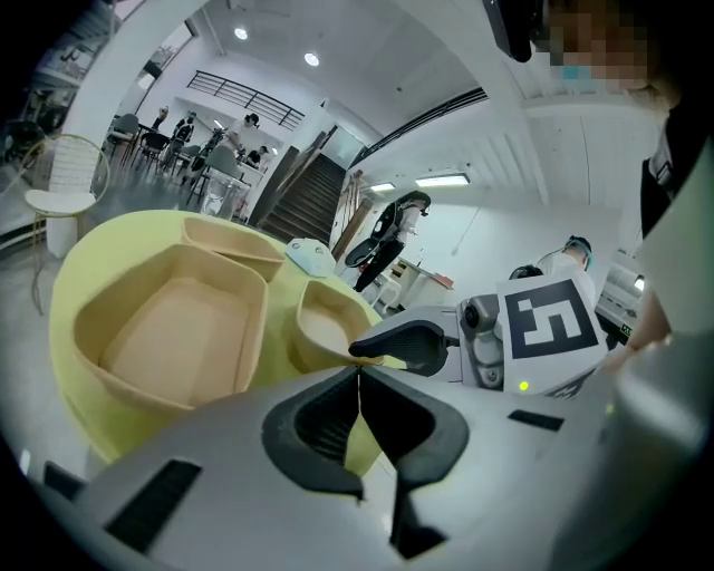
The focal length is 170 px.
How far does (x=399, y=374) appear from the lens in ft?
0.280

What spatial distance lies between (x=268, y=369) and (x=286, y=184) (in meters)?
3.910

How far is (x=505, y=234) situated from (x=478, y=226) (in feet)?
1.515

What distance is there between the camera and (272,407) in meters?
0.061

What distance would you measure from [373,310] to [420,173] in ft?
12.166

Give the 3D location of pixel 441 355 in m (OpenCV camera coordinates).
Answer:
(0.067, 0.057, 0.122)

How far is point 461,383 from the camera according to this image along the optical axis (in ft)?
0.331

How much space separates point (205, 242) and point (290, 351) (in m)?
0.236

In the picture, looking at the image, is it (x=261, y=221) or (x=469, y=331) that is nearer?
(x=469, y=331)

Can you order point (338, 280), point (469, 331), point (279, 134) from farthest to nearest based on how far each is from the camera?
point (279, 134), point (338, 280), point (469, 331)

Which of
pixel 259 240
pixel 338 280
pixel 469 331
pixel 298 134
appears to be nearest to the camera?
pixel 469 331

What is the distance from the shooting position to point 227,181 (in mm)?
250

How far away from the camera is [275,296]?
25.8 centimetres

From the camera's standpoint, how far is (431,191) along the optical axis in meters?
3.195

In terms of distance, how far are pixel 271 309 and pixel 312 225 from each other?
10.414 ft

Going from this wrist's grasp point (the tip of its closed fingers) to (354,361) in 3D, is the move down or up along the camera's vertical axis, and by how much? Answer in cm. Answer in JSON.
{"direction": "down", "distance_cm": 2.5}

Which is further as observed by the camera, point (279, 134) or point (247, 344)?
point (279, 134)

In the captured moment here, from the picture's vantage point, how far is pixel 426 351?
0.158 m

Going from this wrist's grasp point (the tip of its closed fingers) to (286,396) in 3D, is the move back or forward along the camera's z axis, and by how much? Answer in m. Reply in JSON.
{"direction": "back", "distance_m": 0.043}

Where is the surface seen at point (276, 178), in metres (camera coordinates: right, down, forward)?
(-1.137, -1.477, 2.002)

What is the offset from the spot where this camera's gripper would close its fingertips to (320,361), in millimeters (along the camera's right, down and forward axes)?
(-45, 25, 49)

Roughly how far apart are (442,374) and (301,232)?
3.077 meters

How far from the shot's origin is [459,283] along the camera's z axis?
213.5cm

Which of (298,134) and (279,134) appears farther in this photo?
(279,134)

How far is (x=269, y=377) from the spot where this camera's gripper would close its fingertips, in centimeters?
9.8

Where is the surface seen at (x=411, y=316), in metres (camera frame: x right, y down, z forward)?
(0.054, 0.032, 0.163)

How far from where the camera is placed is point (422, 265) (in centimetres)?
272.9
